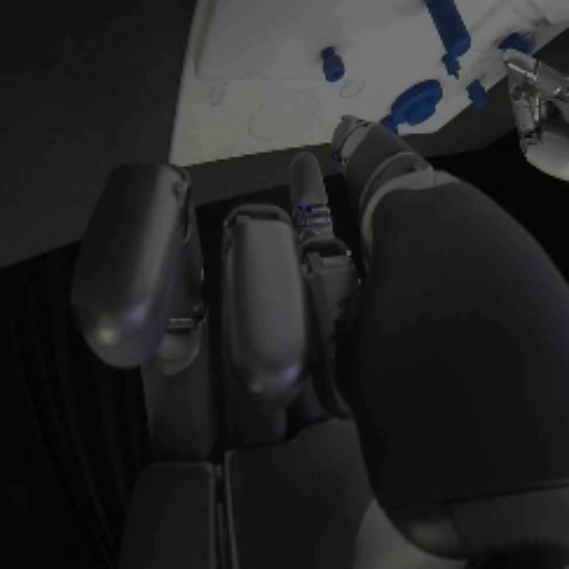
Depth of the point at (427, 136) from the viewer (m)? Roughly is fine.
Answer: 0.45 metres.
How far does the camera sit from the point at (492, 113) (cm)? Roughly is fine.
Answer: 45 centimetres.
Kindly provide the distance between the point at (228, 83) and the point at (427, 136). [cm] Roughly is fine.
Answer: 39 centimetres.
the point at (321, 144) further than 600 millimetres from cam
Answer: No.
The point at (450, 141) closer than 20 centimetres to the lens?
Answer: No.
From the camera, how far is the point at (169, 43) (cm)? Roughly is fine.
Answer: 15 centimetres.
